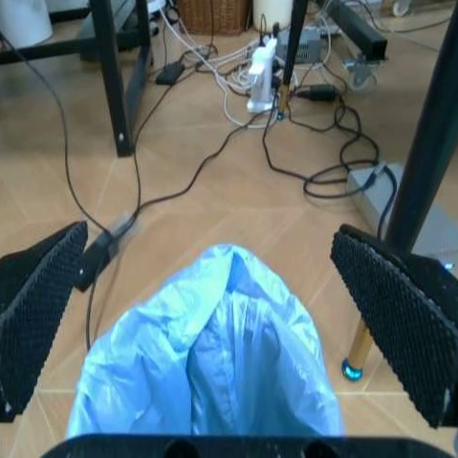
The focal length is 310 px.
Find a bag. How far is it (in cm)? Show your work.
Location: (218, 357)
Opposite edges: (96, 342), (317, 339)
Span in pixels = sqrt((317 - 96)^2 + (342 - 339)^2) = 221 px
Physical span: about 23.9 cm
Distance from the camera = focal length * physical span / span in pixels = 310 * 23.9 / 221 = 33.5 cm
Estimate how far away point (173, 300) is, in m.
0.342
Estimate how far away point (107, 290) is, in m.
0.711
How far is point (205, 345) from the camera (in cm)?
34.0
